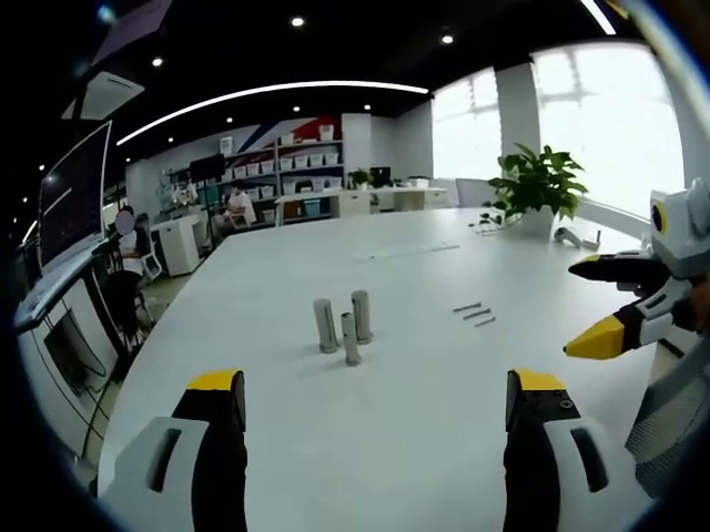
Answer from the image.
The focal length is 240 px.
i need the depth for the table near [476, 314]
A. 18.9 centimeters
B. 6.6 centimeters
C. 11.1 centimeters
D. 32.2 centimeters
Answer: D. 32.2 centimeters
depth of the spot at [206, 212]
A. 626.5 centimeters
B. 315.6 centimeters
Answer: B. 315.6 centimeters
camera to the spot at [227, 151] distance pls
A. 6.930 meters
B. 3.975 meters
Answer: B. 3.975 meters
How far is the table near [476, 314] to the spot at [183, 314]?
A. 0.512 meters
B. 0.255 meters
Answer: A. 0.512 meters
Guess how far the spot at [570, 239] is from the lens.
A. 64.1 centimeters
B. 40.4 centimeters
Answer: A. 64.1 centimeters
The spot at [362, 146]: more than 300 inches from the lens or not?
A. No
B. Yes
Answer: A. No
